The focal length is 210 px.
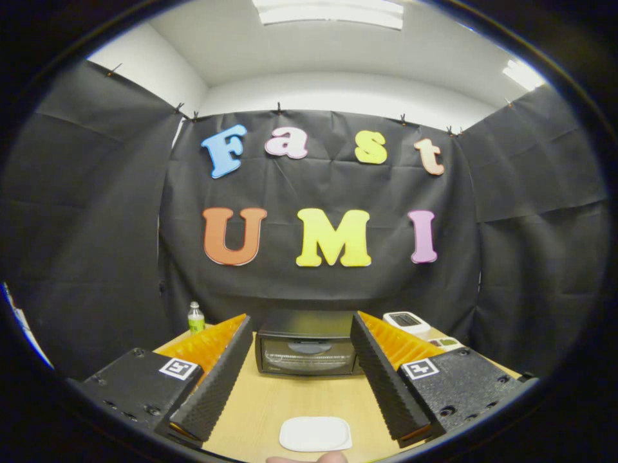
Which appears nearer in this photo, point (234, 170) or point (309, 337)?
point (309, 337)

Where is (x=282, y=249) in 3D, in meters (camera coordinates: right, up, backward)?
(-0.116, -0.090, -0.917)

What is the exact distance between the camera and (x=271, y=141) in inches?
40.36

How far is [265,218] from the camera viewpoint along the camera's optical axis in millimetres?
942

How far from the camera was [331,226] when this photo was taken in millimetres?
961

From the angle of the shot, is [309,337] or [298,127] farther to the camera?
[298,127]

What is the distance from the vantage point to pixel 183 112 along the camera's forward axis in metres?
0.941

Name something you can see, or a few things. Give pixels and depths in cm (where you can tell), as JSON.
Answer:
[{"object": "toaster oven", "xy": [306, 347], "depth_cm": 44.9}, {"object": "white plate", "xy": [315, 433]}, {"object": "desk", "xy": [299, 401]}]

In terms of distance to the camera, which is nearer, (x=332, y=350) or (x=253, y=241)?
(x=332, y=350)

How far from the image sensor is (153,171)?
2.537 feet

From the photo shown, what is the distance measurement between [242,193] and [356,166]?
0.614 meters

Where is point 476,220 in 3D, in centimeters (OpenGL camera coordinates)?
(107.3, 8.7, -99.8)

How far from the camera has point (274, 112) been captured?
1.072m

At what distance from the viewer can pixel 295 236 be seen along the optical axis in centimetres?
93.7

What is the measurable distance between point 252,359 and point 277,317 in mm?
212

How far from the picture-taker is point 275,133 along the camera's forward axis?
3.403 ft

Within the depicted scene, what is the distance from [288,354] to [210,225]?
73.2 cm

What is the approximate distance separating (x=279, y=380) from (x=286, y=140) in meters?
1.224
